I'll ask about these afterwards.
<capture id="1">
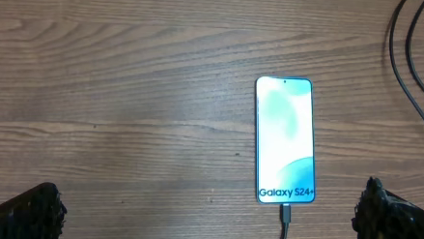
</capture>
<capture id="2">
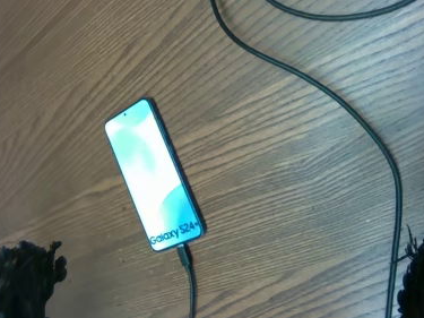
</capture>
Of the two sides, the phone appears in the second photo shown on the left.
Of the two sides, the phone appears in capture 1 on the right.
